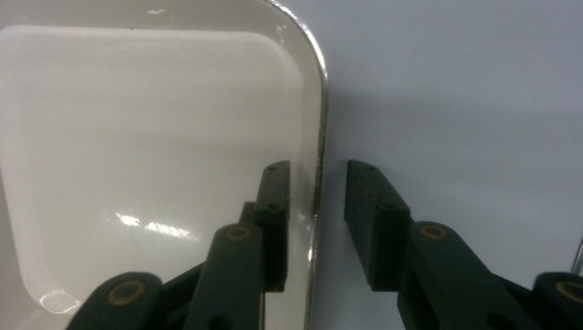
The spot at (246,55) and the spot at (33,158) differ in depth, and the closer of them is the spot at (246,55).
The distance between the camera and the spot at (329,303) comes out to 5.3 inches.
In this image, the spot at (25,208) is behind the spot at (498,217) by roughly 1.8 inches.
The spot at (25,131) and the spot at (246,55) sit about 4.8 inches from each other.
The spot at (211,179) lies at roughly 5.2 inches from the camera.
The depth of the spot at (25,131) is 5.7 inches.
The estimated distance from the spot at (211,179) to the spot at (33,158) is 3.9 inches.
